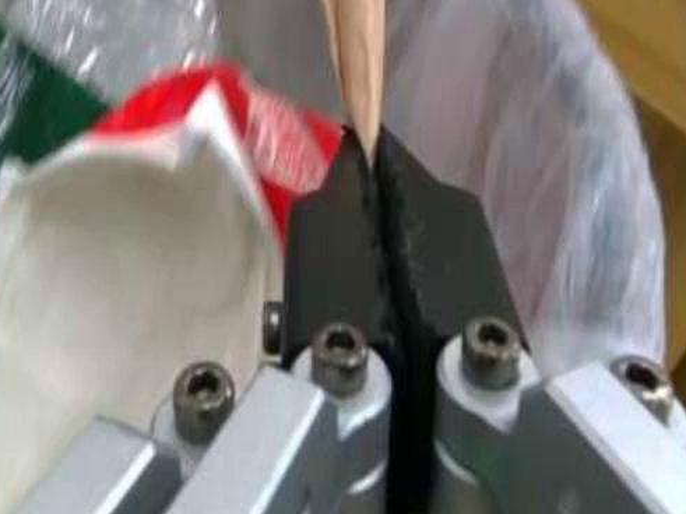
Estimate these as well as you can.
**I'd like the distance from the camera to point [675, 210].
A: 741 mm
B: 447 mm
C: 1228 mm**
A

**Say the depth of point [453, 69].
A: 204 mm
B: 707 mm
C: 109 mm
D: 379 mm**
A

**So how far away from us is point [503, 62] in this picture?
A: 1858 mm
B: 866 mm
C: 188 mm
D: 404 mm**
C

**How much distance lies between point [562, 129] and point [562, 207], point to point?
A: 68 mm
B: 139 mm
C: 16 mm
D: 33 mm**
C

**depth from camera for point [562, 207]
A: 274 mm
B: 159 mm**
B

